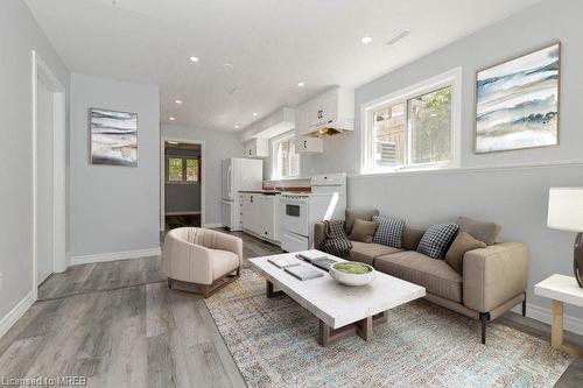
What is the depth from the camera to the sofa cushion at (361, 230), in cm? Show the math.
Edge pixels: (366, 220), (359, 242)
True span across the line of sight: about 27.8 cm
Span in pixels = sqrt((366 - 359)^2 + (242 - 220)^2) = 23 px
Focal length: about 260 px
Distance = focal length * true span / span in pixels = 260 * 27.8 / 23 = 314.3 cm
